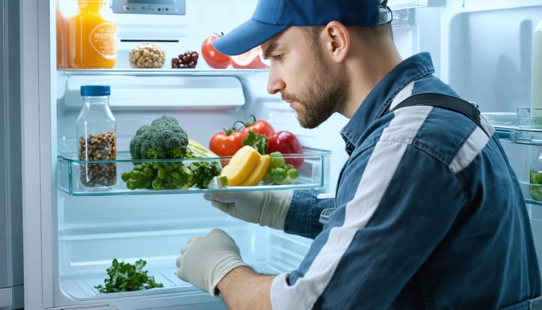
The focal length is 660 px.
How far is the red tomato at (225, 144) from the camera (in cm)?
189.9
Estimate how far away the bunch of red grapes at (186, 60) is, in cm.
188.9
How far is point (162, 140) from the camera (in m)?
1.65
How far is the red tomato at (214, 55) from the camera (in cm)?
193.8
